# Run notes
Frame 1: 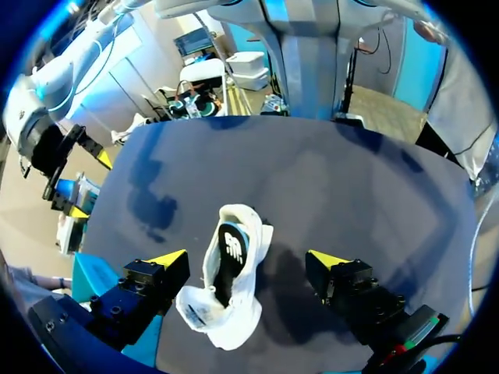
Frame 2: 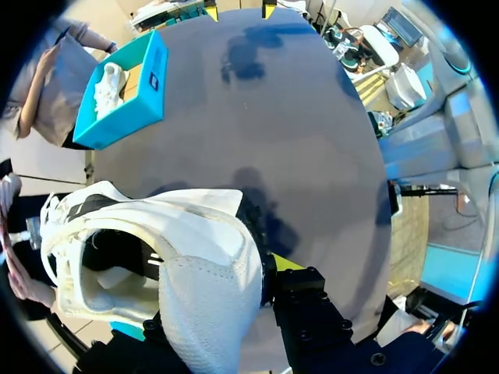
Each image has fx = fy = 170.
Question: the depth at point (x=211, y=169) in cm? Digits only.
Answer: 39.6

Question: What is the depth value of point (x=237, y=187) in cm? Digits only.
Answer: 39.4

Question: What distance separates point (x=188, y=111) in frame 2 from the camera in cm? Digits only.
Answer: 40.6

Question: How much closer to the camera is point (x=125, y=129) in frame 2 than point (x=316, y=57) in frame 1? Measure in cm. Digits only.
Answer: 5.9

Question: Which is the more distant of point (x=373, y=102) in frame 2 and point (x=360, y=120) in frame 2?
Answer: point (x=373, y=102) in frame 2

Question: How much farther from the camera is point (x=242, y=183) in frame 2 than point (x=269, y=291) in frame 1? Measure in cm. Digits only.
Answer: 11.6

